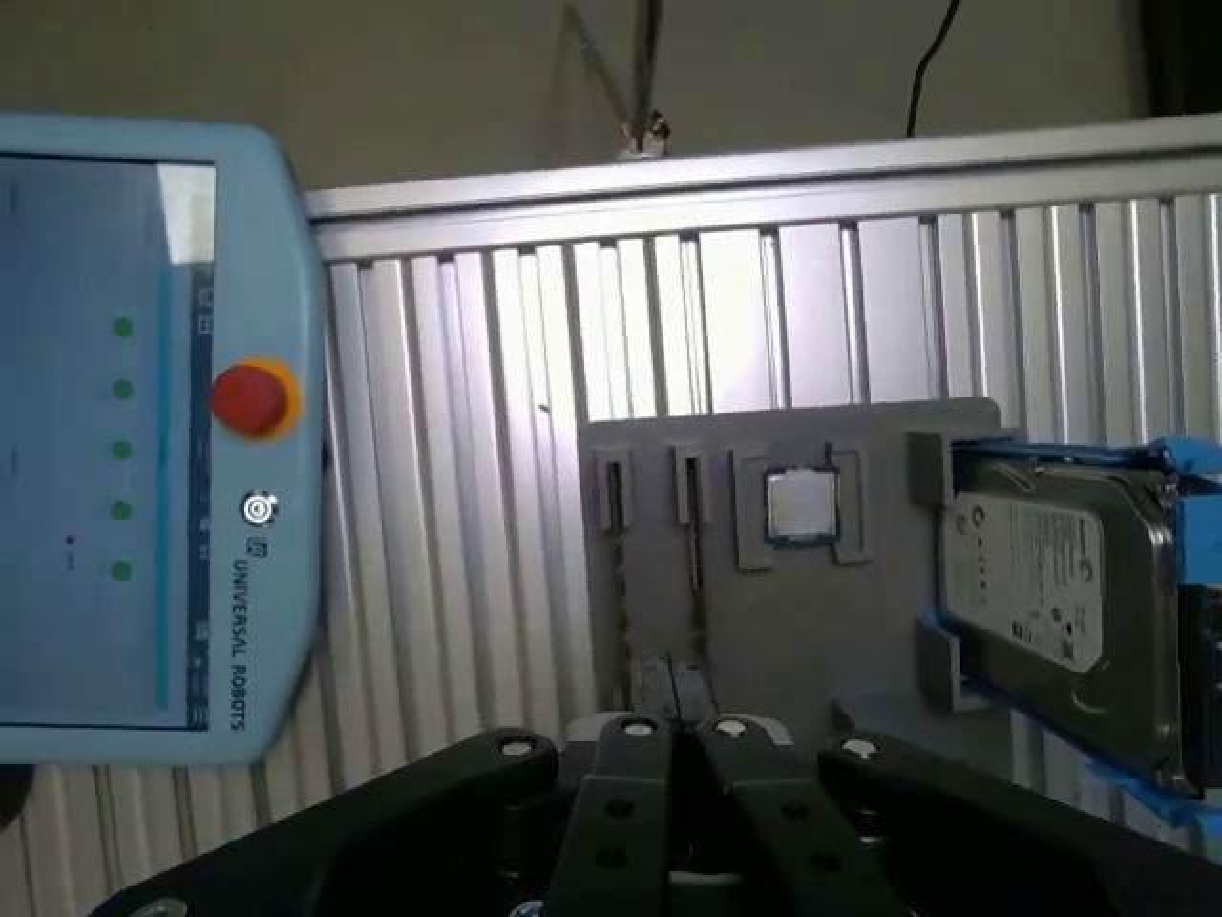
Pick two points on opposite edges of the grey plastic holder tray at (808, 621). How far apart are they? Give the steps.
Actual span ≈ 16.9 cm
Opposite edges: (590, 589), (933, 568)
Span in the image = sqrt((933 - 590)^2 + (589 - 568)^2) = 344 px
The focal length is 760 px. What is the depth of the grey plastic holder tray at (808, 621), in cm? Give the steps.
Depth = focal length * actual span / span in the image = 760 * 16.9 / 344 = 37.3 cm
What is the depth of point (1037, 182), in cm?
36.9
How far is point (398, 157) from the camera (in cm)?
113.7
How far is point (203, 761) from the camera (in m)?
0.348
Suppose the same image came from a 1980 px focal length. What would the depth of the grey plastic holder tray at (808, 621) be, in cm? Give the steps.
Depth = focal length * actual span / span in the image = 1980 * 16.9 / 344 = 97.3 cm
